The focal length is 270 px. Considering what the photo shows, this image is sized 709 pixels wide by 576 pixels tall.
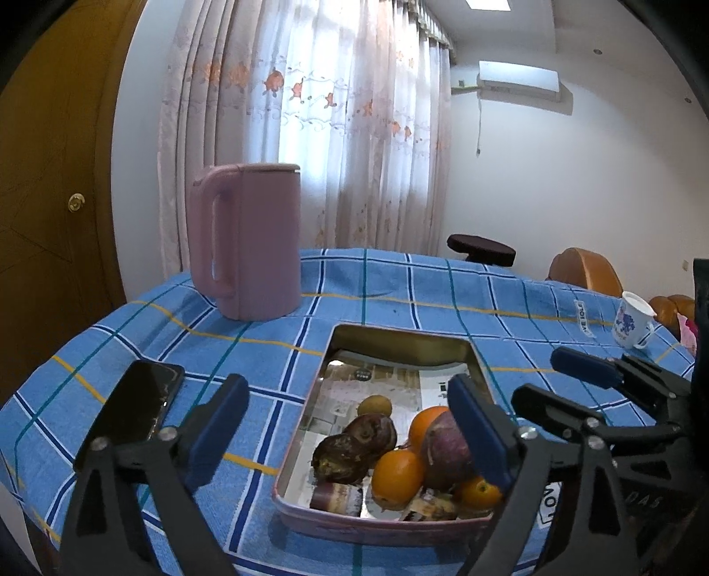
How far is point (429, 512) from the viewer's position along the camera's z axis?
11.8 cm

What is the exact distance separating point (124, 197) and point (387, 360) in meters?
0.913

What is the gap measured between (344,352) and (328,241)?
116.1cm

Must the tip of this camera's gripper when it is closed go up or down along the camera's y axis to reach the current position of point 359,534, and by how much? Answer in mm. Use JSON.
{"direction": "down", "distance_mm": 96}

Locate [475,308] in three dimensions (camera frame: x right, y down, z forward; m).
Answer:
(0.222, 0.010, 0.431)

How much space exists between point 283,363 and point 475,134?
2.760 meters

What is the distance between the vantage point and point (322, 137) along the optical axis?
3.638 feet

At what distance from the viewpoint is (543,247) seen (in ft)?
6.594

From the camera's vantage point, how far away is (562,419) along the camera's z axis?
87 millimetres

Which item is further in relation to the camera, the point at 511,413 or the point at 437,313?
the point at 437,313

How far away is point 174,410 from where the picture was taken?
0.656 ft

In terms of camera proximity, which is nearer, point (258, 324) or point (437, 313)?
point (258, 324)

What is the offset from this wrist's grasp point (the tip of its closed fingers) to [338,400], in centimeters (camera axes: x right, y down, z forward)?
(-0.7, 5.6, 11.1)

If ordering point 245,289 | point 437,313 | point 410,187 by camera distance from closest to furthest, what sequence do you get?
point 245,289 < point 437,313 < point 410,187

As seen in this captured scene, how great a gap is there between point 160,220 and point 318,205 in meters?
0.755

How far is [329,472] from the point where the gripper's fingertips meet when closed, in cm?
7.8

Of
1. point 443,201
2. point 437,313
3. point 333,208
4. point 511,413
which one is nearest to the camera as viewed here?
point 511,413

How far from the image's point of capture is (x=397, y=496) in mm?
137

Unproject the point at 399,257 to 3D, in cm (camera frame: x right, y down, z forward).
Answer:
(9.8, -8.3, 48.7)

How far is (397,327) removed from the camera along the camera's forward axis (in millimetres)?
374

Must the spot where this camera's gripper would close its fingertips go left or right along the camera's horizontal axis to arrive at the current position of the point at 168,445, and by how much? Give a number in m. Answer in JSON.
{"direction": "left", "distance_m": 0.052}

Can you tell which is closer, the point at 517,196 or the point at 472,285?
the point at 472,285

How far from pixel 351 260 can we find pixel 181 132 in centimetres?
69.6

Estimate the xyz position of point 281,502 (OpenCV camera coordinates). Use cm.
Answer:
(-3.4, 10.2, 10.8)

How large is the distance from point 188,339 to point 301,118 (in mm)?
1113

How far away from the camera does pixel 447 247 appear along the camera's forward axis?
251.2 cm

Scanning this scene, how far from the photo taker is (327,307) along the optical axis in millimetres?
415
